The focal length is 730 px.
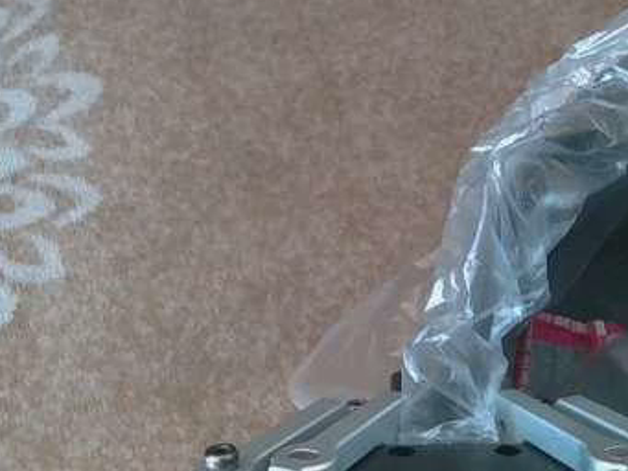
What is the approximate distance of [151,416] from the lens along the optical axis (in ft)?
1.64

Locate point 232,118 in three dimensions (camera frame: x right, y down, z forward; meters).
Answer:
(-0.063, -0.093, 0.588)

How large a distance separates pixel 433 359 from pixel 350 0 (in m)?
0.54

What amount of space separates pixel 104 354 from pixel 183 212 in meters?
0.12

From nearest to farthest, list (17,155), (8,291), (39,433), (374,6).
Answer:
(39,433)
(8,291)
(17,155)
(374,6)

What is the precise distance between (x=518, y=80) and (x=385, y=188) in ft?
0.51

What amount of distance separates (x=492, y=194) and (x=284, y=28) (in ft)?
1.66

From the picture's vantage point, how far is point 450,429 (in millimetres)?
149

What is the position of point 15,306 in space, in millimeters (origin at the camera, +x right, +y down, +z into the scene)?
(-205, 49, 530)

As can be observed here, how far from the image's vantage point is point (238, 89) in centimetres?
59.8

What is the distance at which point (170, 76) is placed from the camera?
1.979 feet

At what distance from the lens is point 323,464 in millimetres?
128

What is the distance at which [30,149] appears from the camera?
578mm

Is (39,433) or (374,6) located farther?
(374,6)

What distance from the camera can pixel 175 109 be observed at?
23.27 inches

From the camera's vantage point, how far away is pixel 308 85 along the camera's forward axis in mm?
599

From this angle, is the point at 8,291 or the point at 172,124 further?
the point at 172,124

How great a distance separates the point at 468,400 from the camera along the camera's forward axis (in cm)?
14.8

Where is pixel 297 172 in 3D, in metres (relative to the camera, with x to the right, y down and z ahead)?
(-0.012, -0.049, 0.569)

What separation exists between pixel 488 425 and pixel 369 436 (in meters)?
0.03

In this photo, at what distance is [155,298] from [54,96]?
0.628 feet

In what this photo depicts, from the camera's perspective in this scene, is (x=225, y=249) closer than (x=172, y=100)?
Yes

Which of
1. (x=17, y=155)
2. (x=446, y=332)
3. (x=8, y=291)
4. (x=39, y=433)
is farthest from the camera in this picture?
(x=17, y=155)
